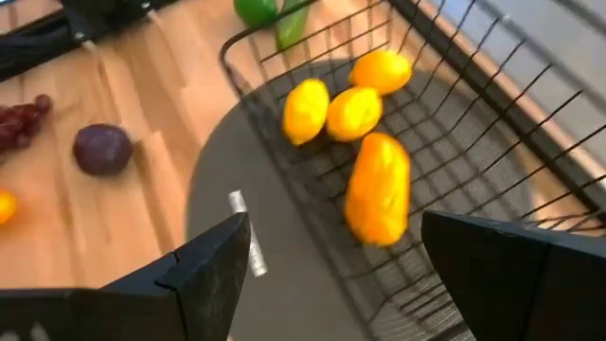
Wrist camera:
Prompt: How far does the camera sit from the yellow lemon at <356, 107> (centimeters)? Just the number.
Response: 32.5

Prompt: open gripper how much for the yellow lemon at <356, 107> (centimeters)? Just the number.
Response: 5.8

